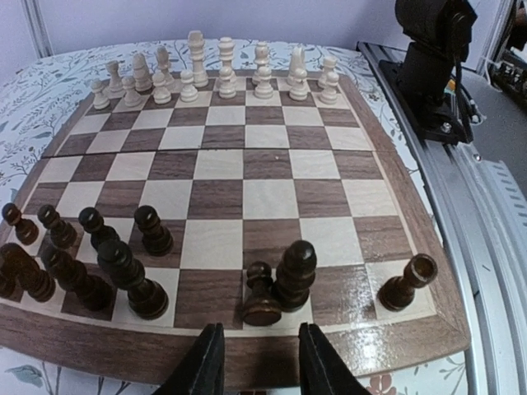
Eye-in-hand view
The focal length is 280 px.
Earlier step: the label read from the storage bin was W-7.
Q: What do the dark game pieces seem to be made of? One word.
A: Wood
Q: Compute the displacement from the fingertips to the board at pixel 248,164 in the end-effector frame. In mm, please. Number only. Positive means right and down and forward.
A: [-9, -27, 105]
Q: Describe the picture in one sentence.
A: A chessboard with light pieces at the far side and dark pieces at the near side sits on a patterned cloth, with black gripper fingers at the bottom edge.
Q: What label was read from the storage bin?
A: It was W-7.
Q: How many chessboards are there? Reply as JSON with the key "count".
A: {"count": 1}
